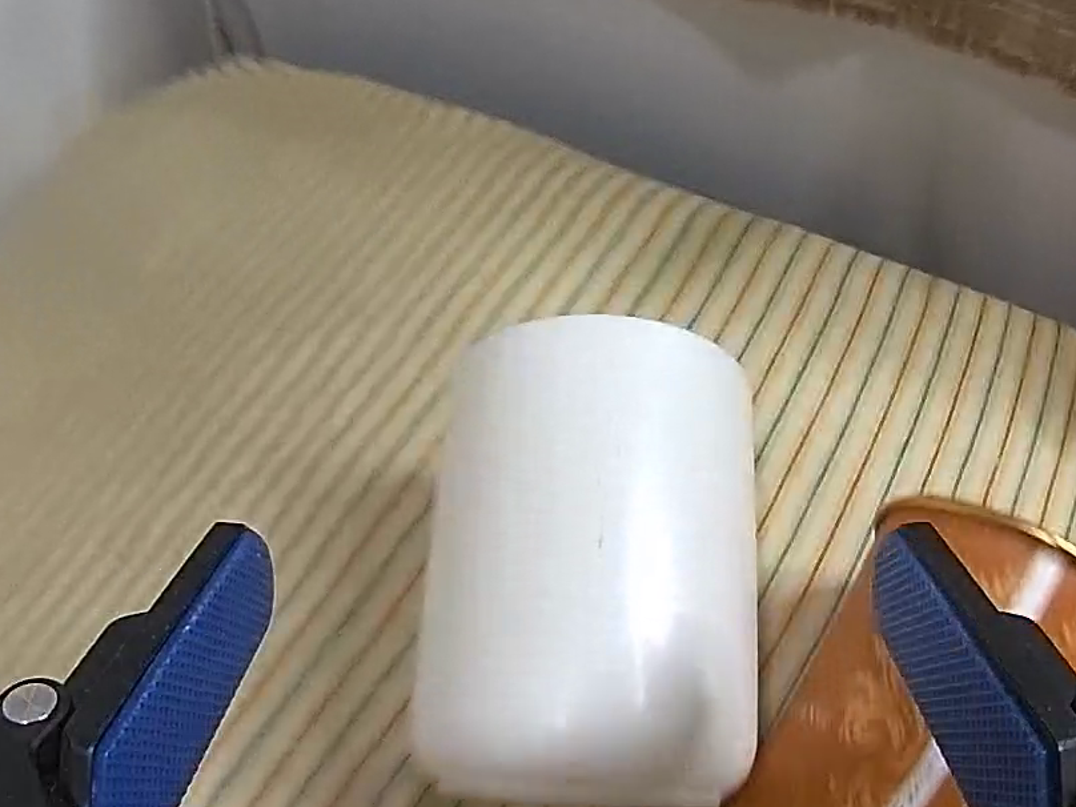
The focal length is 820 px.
[request] Is the white cup too wide to go between the gripper's fingers at their full opening of 10 cm?
[reply] no
[request] Which is it in the photo: is the white cup up or down from the striped cloth @ column 236, row 300?
[reply] down
[request] If the robot picked up the white cup and set it down at the striped cloth @ column 236, row 300, would the object move farther from the camera or closer to the camera?
[reply] farther
[request] Moving the white cup toward the striped cloth @ column 236, row 300: is that a move to the left or to the right in this view?
[reply] left
